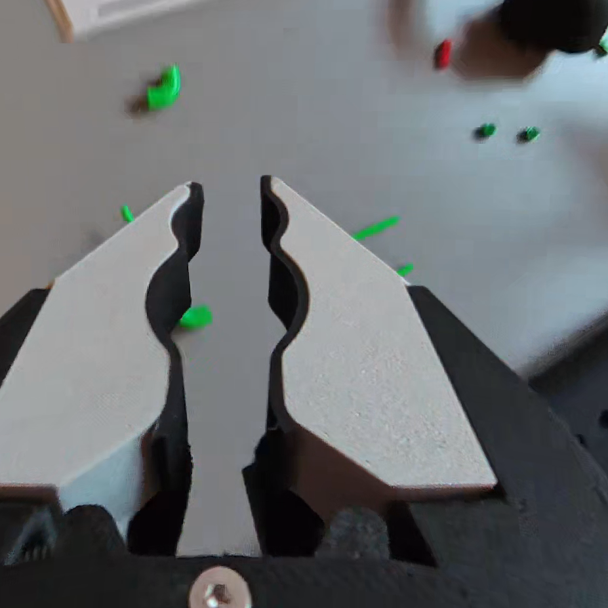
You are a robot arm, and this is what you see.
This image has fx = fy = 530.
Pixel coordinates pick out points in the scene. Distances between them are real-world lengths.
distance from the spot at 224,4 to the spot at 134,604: 24.7 cm
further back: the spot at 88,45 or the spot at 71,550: The spot at 88,45
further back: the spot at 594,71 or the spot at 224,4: The spot at 594,71
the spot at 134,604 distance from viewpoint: 5.2 cm
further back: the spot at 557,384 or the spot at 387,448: The spot at 557,384
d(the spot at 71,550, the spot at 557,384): 26.2 cm
